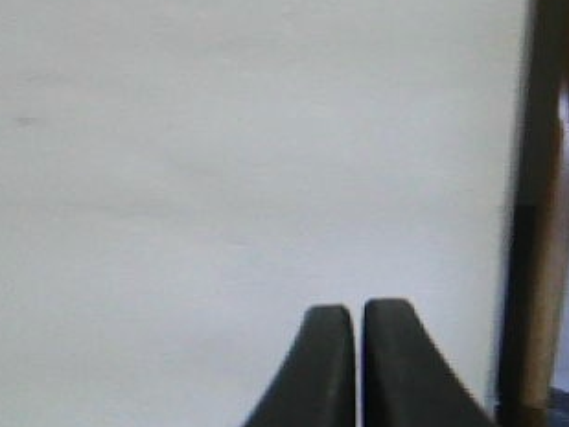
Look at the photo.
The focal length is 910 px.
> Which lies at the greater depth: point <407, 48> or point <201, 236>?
Point <201, 236>.
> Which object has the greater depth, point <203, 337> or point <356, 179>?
Point <203, 337>.
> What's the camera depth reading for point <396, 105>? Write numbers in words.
Eighty centimetres.
